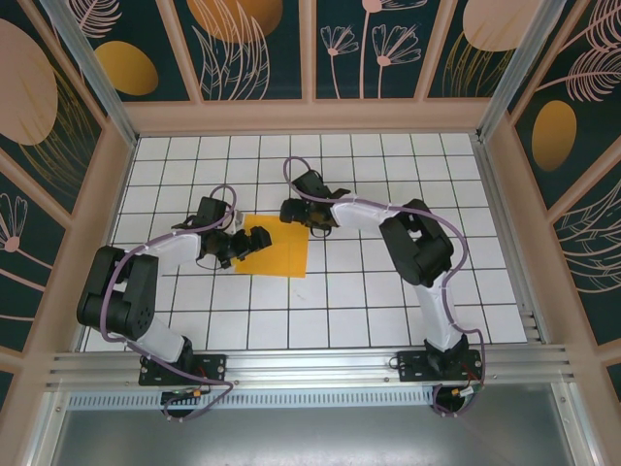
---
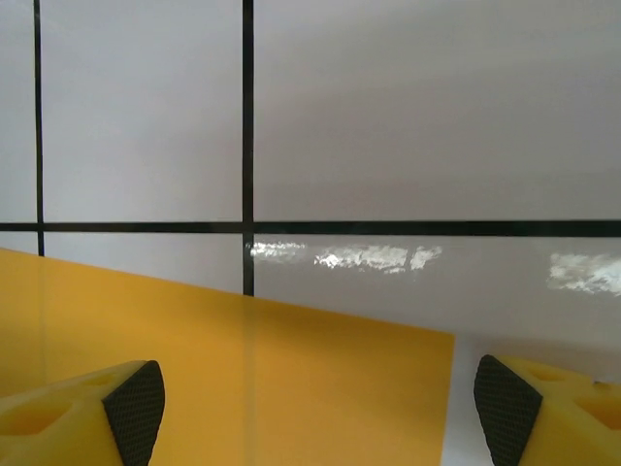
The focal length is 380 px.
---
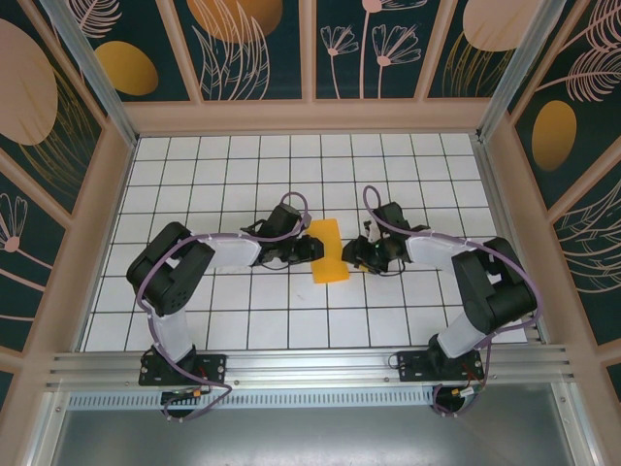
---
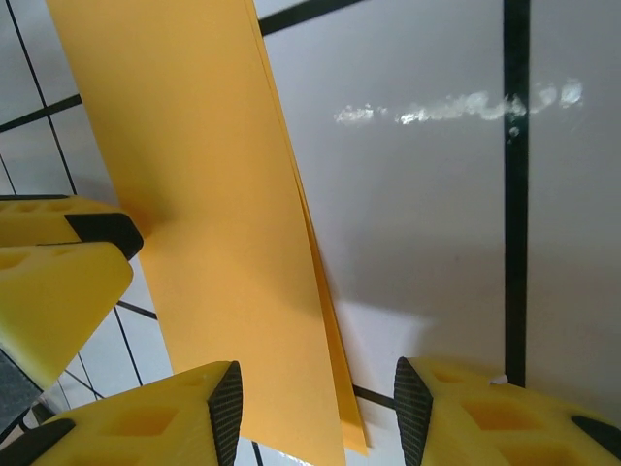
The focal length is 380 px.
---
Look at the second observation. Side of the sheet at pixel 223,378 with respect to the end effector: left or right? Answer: left
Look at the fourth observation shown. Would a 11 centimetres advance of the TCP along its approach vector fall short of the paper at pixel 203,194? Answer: no
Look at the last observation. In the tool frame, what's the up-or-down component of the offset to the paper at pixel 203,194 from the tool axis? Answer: up by 2.9 centimetres
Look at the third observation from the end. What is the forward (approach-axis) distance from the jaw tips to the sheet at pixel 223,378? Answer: 2.2 centimetres
